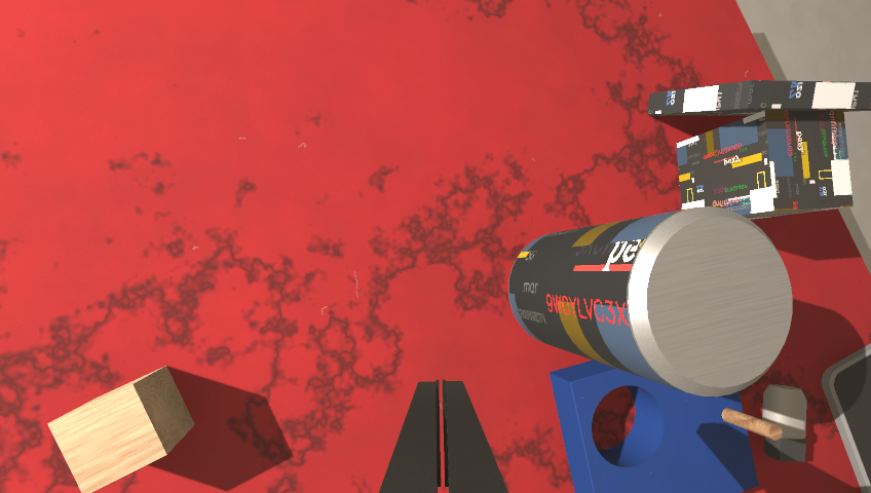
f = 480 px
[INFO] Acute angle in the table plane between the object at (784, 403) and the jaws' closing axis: 83 deg
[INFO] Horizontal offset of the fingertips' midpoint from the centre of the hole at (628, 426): 5.6 inches
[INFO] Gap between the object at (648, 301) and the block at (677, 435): 0.5 inches
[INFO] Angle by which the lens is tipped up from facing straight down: 12 deg
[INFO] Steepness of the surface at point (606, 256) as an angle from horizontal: 90 deg
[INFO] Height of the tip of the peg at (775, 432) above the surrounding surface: 1.2 inches
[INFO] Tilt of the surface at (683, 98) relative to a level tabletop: 90 deg
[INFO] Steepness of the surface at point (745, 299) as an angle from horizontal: 0 deg
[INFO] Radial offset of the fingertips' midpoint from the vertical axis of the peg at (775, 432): 7.9 inches
